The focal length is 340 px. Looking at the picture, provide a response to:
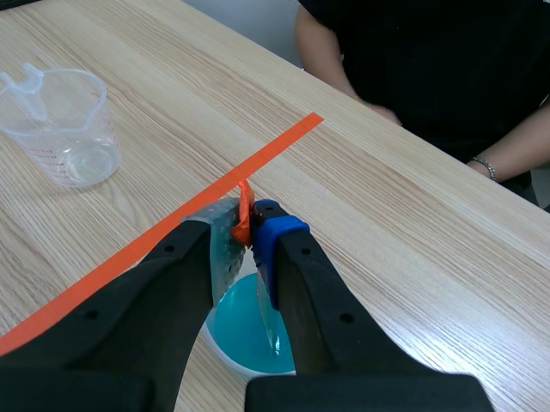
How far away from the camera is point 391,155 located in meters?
0.40

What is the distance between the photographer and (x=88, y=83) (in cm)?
32.3

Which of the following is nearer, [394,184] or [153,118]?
[394,184]

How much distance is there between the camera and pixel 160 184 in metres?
0.35

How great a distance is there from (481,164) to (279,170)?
0.38m

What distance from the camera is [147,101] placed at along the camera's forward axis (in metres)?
0.43

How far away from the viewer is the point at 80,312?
64 mm

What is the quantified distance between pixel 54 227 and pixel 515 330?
1.420 feet

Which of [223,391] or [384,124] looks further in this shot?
[384,124]

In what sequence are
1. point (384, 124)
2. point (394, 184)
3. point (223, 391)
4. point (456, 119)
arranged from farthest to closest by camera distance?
point (456, 119) → point (384, 124) → point (394, 184) → point (223, 391)

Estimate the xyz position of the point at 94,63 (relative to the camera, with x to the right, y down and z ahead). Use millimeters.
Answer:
(-260, -199, 466)

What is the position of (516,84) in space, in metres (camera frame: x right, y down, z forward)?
(0.364, -0.185, 0.510)

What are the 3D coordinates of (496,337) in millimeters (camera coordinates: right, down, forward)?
(187, 115, 287)

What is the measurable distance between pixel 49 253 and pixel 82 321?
29.8cm

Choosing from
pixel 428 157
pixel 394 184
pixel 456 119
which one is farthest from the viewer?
pixel 456 119

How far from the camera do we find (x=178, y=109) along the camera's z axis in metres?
0.42

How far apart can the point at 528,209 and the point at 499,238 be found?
2.42 inches

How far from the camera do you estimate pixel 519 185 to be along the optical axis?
0.60m

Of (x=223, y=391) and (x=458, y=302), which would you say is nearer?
(x=223, y=391)

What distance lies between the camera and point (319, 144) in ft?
1.33

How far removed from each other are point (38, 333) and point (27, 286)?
4.6cm

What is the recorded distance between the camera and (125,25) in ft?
1.73

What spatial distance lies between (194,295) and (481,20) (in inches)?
22.28
